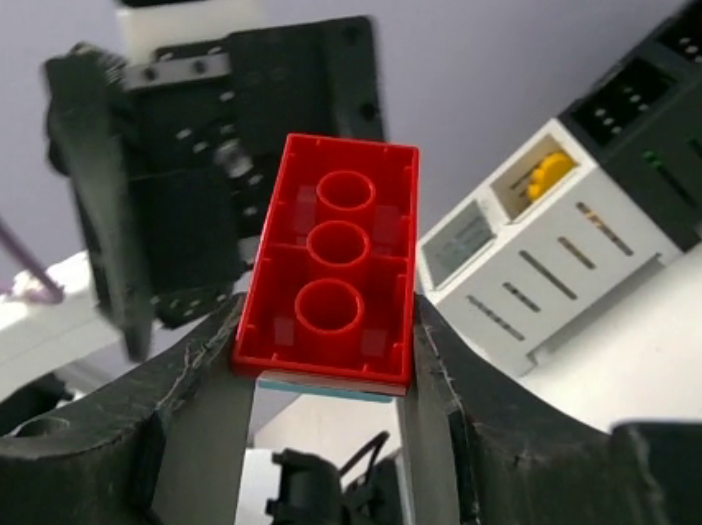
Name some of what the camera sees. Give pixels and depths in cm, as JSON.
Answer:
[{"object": "red brick", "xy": [327, 260], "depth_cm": 13.9}, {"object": "white container", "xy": [538, 267], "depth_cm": 56.4}]

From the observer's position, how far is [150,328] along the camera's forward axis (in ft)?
0.699

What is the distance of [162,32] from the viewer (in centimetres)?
25.9

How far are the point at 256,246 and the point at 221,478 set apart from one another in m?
0.180

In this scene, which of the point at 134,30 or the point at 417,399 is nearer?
the point at 417,399

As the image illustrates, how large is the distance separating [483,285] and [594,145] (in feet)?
0.492

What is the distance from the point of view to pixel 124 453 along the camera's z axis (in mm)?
65

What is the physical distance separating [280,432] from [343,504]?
0.321m

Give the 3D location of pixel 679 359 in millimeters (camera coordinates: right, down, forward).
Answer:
(260, 77, 513)

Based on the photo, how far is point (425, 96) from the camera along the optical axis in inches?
26.84

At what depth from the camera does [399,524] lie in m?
0.640

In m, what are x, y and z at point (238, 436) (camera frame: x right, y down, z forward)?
(-0.020, 0.031, 0.118)

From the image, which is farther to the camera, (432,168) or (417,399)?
(432,168)

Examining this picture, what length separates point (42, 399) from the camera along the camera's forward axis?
504mm

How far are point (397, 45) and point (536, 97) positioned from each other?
163mm

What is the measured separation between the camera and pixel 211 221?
265mm

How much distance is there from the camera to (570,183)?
1.717ft

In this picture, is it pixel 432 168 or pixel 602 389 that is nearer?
pixel 602 389
